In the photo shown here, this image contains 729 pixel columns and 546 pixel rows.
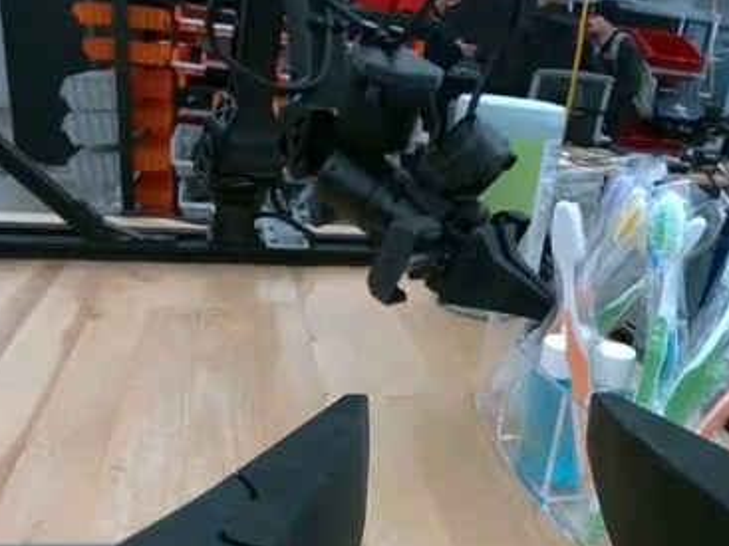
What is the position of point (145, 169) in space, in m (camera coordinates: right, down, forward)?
(-0.917, -0.433, 2.827)

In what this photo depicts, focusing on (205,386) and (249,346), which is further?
(249,346)

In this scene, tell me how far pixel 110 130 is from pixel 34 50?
1.087 m

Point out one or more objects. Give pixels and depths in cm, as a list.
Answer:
- station (622, 378): 29.2 cm

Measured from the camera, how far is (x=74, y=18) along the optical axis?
2.697 m

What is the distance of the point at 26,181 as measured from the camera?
684mm

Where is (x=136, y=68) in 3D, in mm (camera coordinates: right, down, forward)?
(-910, -818, 2702)

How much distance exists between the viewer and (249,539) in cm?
6.0

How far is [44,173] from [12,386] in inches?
12.21

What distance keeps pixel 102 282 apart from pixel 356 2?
1884 millimetres

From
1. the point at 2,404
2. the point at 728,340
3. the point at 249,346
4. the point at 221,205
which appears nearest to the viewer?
the point at 728,340

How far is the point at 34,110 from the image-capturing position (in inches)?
141.92

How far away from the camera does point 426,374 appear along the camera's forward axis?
0.522 meters

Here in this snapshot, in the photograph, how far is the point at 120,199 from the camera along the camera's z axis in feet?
9.518

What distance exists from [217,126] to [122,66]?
225.0cm

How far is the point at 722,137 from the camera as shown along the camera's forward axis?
3440mm

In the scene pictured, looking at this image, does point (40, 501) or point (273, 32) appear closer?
point (40, 501)

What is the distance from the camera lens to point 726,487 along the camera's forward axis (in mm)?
67
